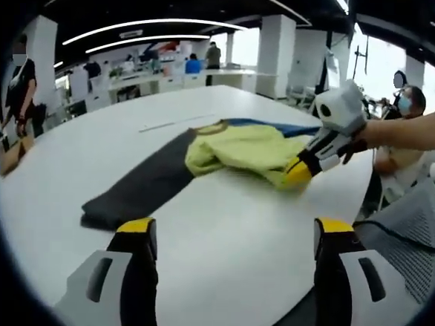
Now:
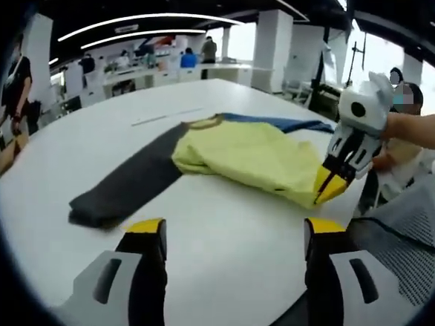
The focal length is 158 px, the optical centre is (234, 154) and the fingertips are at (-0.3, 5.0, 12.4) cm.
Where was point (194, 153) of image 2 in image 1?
[204, 157]
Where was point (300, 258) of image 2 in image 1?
[309, 258]
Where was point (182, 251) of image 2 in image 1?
[193, 250]
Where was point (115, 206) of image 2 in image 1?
[128, 210]
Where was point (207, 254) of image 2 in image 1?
[218, 252]
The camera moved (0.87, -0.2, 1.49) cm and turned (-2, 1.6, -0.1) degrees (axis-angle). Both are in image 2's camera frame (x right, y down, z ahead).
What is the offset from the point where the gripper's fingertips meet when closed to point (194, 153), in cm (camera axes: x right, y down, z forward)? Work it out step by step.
In image 1: (204, 157)
Lens distortion: small
Without the rotation = (204, 157) rotated by (2, -1.6, 0.1) degrees = (199, 151)
Disparity in x = 199 − 194 = 5 px, too small to triangulate
Depth by eye ≈ 30.1 cm
Right of the camera ≈ -7.9 cm
Down from the camera ≈ -0.3 cm
Offset = (right, down, depth) − fingertips = (-7.9, -0.3, 30.1) − (-0.3, 5.0, 12.4) = (-7.6, -5.3, 17.7) cm
Is that point where the fingertips would close? no
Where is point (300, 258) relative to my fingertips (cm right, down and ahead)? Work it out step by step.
In image 1: (309, 258)
Lens distortion: too large to triangulate
Depth by eye ≈ 16.0 cm
Right of the camera ≈ 8.6 cm
Down from the camera ≈ 13.6 cm
Offset = (right, down, depth) − fingertips = (8.6, 13.6, 16.0) − (-0.3, 5.0, 12.4) = (8.9, 8.6, 3.6) cm
Is that point where the fingertips would close? no
